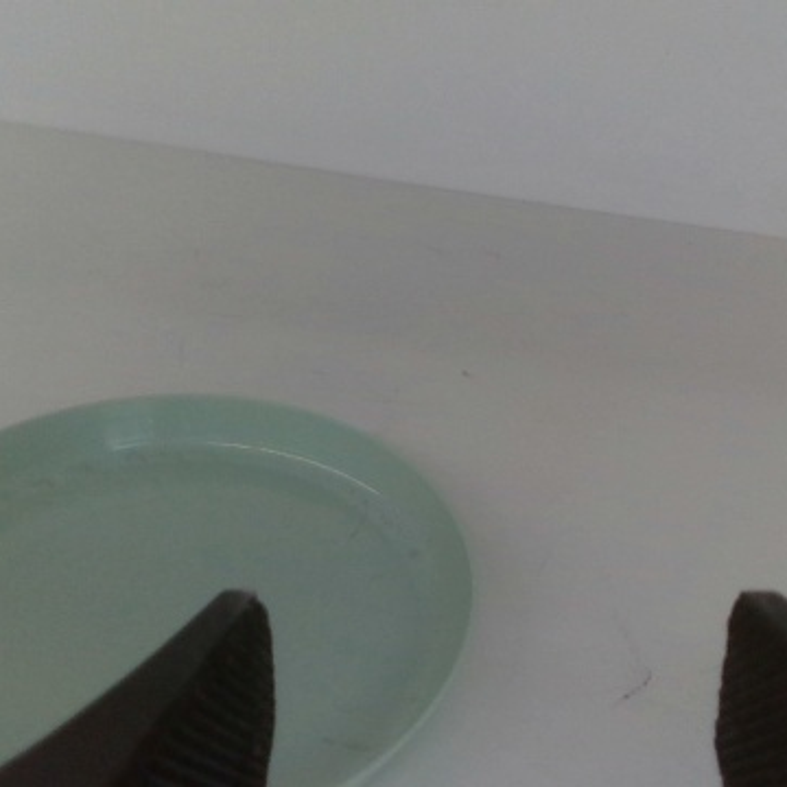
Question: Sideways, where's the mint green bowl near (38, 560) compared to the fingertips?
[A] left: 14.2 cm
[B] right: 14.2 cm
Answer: A

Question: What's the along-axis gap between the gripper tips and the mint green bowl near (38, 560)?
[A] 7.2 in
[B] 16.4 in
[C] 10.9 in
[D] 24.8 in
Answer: A

